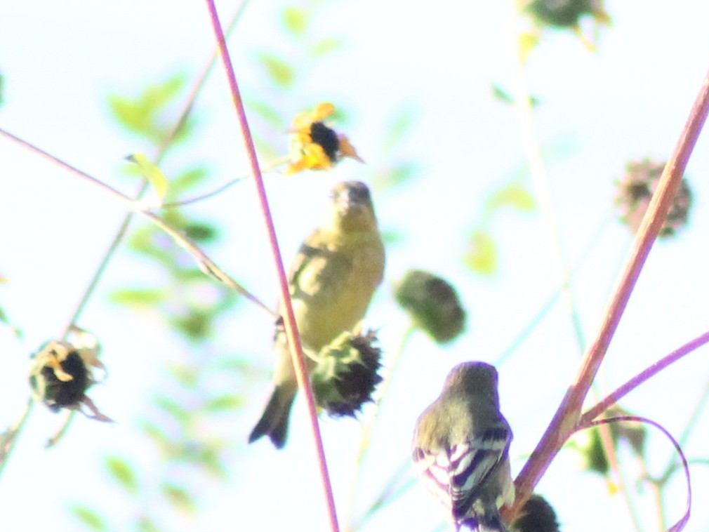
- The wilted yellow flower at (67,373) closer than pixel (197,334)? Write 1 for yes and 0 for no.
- 1
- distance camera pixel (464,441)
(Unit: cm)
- 100.4 centimetres
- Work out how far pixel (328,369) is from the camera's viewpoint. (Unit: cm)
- 97.1 centimetres
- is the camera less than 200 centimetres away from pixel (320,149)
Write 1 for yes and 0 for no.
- 1
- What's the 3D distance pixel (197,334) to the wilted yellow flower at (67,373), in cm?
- 33.7 centimetres
